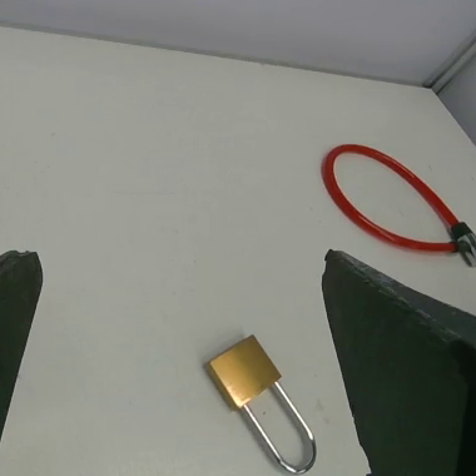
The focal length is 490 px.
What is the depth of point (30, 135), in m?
0.514
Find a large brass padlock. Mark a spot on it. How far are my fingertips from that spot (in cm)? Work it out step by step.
Where the fingertips would meet: at (177, 261), depth ≈ 14.9 cm
Large brass padlock: at (242, 372), depth ≈ 42.1 cm
Forward = object depth − fingertip depth = 42.1 − 14.9 = 27.2 cm
Right of the fingertips ≈ 5.6 cm
Down from the fingertips ≈ 12.9 cm
Straight-line distance = √(forward² + right² + down²) = √(27.2² + 5.6² + 12.9²) = 30.6 cm
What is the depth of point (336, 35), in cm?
81.6
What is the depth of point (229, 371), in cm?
41.8
